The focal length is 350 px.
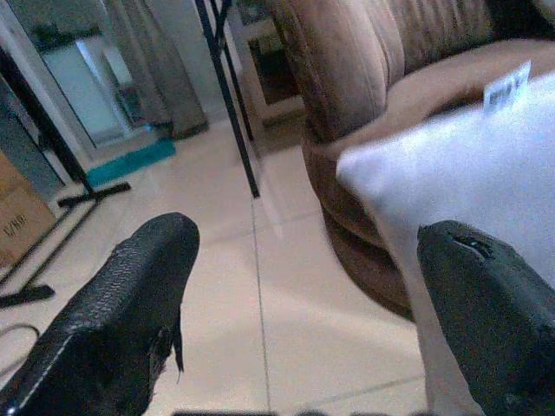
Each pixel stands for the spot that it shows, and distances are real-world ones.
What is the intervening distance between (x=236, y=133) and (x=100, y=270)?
3.433ft

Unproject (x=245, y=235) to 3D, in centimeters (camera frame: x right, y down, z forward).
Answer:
(-10.6, 7.9, 104.6)

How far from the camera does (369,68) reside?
546mm

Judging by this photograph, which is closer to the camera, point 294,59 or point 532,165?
point 532,165

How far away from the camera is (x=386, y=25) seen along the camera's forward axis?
2.210 ft

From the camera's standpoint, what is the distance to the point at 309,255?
90.9 centimetres

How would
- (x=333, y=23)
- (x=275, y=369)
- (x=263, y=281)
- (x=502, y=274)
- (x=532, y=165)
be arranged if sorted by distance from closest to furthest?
(x=502, y=274), (x=532, y=165), (x=333, y=23), (x=275, y=369), (x=263, y=281)

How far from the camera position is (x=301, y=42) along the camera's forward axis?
515 mm

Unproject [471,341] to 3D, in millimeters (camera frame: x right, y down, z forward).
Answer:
(40, 28, 75)

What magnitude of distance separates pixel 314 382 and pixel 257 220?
1.821ft

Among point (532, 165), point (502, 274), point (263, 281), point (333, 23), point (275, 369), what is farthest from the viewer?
point (263, 281)

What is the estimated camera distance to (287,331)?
0.742 metres

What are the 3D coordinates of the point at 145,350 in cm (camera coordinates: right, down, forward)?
(-2.6, 2.8, 6.8)

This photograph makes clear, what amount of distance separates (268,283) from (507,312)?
821 mm

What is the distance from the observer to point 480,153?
230 mm

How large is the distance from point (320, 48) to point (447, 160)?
0.346m

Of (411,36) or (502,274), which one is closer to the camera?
(502,274)

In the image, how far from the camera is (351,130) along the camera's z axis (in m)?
0.580

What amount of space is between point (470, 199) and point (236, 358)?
61.7cm

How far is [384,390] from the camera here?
590 millimetres

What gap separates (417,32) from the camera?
0.717m

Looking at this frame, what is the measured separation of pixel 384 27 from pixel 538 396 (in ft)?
2.395

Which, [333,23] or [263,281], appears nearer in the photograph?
[333,23]
